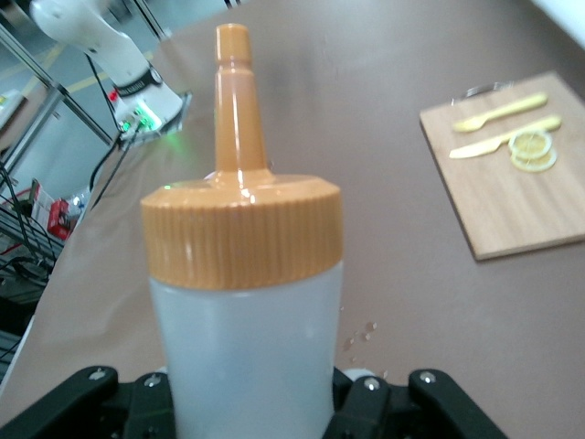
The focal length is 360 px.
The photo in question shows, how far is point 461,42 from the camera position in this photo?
2.637 ft

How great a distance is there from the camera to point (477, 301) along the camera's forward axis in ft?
1.546

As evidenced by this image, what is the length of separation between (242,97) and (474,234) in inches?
19.73

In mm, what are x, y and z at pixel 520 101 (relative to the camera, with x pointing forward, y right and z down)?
(612, 394, -208)

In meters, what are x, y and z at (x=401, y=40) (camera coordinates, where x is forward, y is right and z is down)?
(0.893, 0.272, -0.459)

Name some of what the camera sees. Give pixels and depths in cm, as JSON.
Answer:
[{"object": "orange cap", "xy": [241, 224], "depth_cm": 8.2}, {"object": "bottle", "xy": [245, 358], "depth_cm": 8.9}]

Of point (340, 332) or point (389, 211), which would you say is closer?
point (340, 332)

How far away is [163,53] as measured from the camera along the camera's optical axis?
1.428 meters

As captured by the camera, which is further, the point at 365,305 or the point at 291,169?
the point at 291,169

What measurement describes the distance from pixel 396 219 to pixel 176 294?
0.542 meters

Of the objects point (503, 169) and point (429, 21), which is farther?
point (429, 21)

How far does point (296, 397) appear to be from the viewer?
97 millimetres

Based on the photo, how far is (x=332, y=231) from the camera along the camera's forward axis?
9.9 cm

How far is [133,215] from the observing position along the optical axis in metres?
0.849

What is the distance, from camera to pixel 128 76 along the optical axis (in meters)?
0.950

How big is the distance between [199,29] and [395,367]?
148.3 centimetres

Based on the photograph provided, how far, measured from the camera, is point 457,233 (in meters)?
0.539

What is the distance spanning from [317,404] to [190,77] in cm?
128.3
